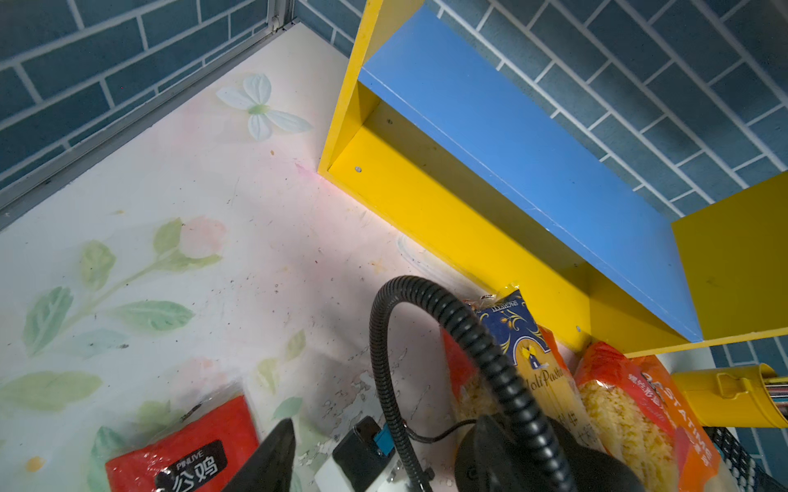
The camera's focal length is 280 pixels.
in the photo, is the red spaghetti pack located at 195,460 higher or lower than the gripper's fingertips Lower.
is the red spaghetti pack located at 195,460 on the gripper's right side No.
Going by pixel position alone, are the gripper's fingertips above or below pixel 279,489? Above.
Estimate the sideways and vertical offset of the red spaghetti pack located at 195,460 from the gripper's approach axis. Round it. Left: 12 centimeters, down: 10 centimeters.
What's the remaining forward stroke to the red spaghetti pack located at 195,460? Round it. 5 centimeters.
